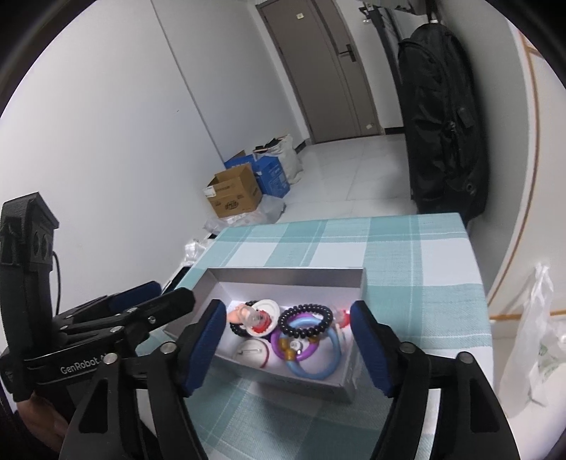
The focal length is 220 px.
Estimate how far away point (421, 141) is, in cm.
32.4
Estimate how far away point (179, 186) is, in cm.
107.5
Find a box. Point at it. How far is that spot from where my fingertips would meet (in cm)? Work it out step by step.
Where the fingertips would meet: at (291, 305), depth ≈ 12.9 cm
Box: at (232, 192), depth ≈ 112.6 cm
Ahead = object depth − fingertip depth = 112.6 − 12.9 = 99.7 cm
Right of the fingertips ≈ -30.5 cm
Down from the fingertips ≈ -32.2 cm
Straight-line distance = √(ahead² + right² + down²) = √(99.7² + (-30.5)² + (-32.2)²) = 109.1 cm
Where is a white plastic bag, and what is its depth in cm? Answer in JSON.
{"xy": [283, 150], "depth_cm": 147.3}
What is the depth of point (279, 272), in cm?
20.5
